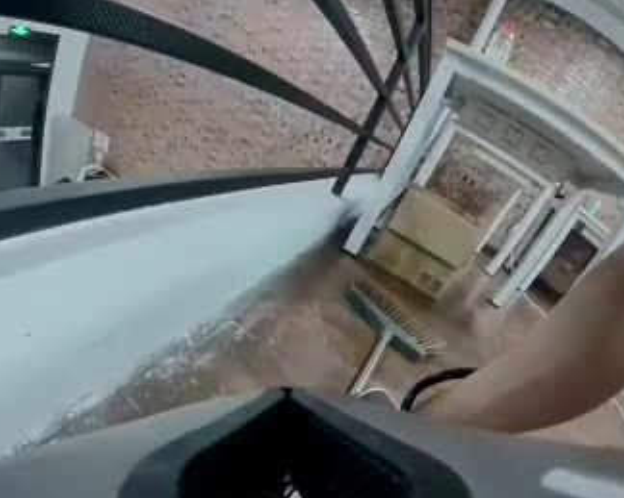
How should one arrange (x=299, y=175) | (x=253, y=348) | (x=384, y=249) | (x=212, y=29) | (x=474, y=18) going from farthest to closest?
(x=212, y=29)
(x=474, y=18)
(x=384, y=249)
(x=299, y=175)
(x=253, y=348)

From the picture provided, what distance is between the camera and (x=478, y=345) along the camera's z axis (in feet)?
2.80

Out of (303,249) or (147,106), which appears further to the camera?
(147,106)

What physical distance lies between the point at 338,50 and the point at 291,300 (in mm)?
2627

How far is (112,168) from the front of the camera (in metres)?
3.76

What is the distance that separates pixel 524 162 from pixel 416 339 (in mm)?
835

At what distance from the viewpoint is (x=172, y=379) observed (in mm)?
348

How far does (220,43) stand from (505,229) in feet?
11.15

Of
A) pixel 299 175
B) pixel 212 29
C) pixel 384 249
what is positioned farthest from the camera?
pixel 212 29

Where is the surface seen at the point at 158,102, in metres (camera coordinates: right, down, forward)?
(-1.915, -1.895, 3.173)

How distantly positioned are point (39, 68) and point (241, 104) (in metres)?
3.50

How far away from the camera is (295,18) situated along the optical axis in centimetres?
239.5

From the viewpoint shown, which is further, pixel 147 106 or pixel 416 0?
pixel 147 106

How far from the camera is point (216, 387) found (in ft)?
1.22

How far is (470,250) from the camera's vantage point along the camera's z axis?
87.6 centimetres

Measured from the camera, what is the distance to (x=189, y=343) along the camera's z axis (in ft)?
1.34

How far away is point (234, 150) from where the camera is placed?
118.24 inches

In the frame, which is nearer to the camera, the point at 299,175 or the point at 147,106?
the point at 299,175

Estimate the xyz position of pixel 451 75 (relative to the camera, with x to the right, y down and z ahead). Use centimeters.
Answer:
(40.7, -49.2, 73.1)

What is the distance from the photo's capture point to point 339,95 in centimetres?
249.1

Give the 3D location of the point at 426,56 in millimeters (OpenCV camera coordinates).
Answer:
(608, -988, 1312)

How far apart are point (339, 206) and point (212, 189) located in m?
0.75

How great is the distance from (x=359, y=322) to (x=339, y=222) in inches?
21.00
